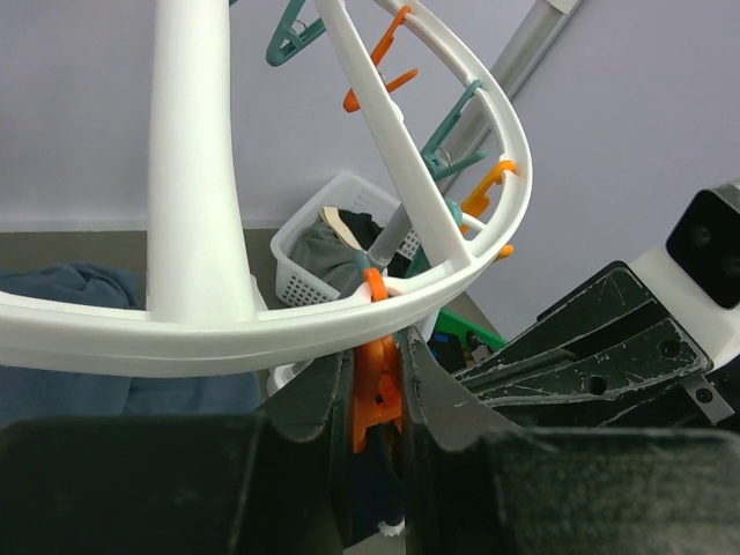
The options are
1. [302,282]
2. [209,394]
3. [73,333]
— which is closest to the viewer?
[73,333]

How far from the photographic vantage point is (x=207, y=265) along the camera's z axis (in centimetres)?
10.6

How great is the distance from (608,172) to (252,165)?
62.0 cm

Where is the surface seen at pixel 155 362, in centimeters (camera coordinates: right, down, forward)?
(-4.5, 1.7, 9.2)

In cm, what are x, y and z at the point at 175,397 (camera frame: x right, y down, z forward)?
(-22.4, 13.3, 50.1)

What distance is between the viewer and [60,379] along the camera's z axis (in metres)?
0.403

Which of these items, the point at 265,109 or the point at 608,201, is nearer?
the point at 265,109

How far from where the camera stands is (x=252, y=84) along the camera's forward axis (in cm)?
63.1

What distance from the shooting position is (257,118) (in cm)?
67.7

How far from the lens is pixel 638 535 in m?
0.028

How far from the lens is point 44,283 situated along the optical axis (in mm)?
447

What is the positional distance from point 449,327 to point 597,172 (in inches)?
15.31

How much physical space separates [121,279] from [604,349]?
1.729ft

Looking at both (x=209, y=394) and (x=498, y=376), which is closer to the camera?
(x=498, y=376)

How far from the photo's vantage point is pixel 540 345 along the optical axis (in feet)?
0.646

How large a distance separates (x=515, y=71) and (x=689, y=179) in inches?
14.88

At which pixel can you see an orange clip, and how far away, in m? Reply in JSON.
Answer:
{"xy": [376, 394], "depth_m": 0.123}

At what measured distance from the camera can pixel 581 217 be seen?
2.754 feet
